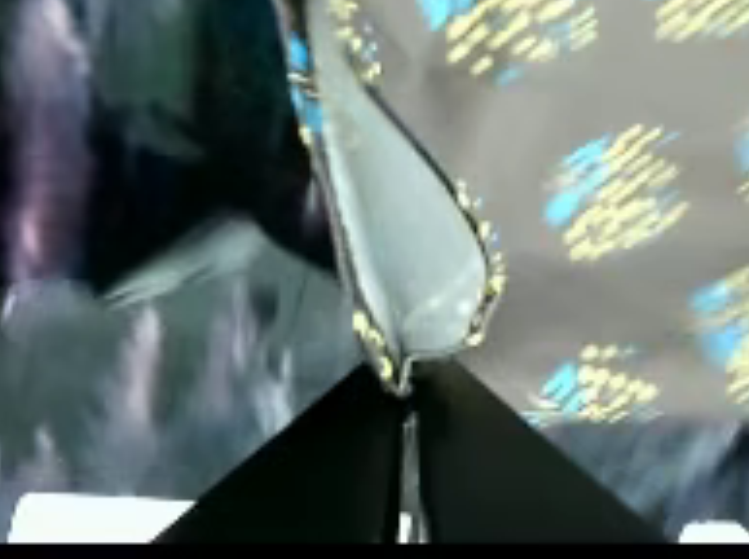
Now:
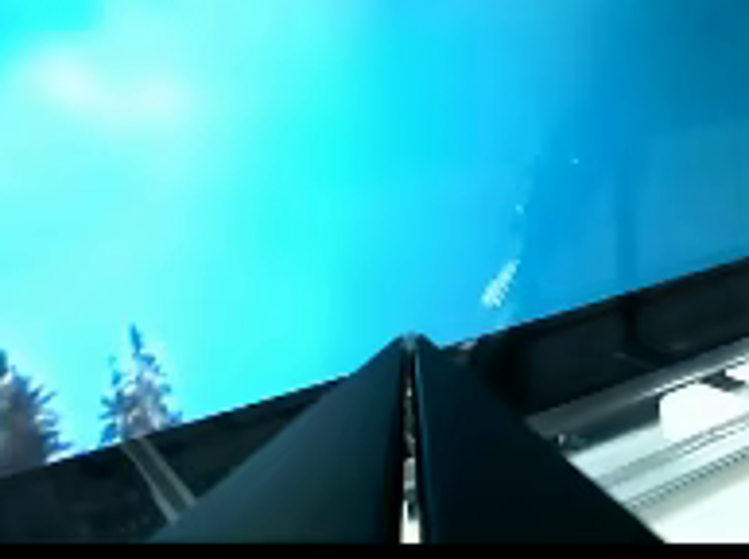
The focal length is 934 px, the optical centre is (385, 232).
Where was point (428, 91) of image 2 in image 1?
out of view
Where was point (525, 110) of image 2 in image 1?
out of view
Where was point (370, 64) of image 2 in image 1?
out of view
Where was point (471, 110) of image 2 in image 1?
out of view
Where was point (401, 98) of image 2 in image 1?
out of view
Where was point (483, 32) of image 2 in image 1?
out of view
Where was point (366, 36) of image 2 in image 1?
out of view
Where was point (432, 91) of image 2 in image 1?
out of view
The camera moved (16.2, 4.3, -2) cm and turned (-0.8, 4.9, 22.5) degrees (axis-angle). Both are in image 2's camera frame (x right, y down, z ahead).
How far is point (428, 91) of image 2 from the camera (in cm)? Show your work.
Match in image 1: out of view, so can't triangulate
Estimated depth: about 33.8 cm
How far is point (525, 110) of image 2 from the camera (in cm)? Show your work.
Match in image 1: out of view, so can't triangulate
Estimated depth: about 36.1 cm
